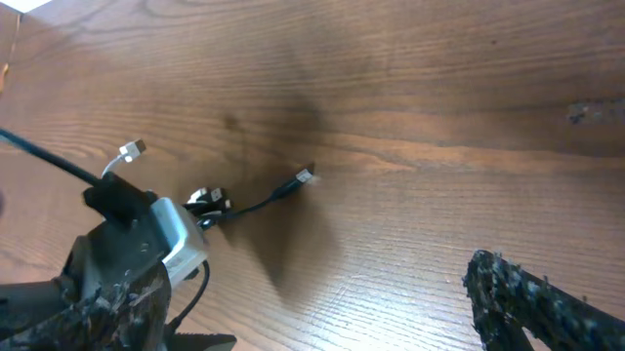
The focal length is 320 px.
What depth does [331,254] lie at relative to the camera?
0.277m

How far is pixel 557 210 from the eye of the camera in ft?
0.677

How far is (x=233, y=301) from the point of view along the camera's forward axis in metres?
0.319

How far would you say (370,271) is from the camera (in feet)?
0.848

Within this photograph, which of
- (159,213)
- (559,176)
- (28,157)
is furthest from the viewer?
(28,157)

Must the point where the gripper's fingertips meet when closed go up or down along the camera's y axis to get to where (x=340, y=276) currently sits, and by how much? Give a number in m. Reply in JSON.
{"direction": "down", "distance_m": 0.053}

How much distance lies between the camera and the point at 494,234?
221mm

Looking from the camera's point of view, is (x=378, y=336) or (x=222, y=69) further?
(x=222, y=69)

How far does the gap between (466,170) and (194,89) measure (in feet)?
1.083

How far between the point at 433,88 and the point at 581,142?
4.18 inches

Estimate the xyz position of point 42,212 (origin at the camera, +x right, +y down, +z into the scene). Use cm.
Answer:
(-46.6, 6.7, 54.7)

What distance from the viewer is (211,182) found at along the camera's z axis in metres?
0.362

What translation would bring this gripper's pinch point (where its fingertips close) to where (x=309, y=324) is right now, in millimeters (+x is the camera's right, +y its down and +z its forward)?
(0, 97, 181)

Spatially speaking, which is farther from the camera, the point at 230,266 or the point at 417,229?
the point at 230,266

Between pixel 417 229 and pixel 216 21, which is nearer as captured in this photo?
pixel 417 229

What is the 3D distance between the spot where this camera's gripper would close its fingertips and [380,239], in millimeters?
175

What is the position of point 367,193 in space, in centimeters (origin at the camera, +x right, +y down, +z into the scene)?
(4.9, 1.7, 27.1)

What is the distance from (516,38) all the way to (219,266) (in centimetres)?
33.6

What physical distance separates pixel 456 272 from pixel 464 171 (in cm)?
7.5

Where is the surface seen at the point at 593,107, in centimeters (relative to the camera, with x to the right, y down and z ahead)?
(18.7, -4.4, 20.7)

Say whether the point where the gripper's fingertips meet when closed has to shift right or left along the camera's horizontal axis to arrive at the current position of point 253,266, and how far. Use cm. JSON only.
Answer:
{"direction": "left", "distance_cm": 5.6}

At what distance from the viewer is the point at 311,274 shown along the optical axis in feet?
0.929

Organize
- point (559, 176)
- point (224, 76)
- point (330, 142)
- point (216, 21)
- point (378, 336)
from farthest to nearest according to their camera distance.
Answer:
point (216, 21)
point (224, 76)
point (330, 142)
point (378, 336)
point (559, 176)

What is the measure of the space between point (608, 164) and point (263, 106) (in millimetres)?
288

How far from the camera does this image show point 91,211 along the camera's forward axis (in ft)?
1.551

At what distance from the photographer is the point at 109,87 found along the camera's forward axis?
0.507 meters
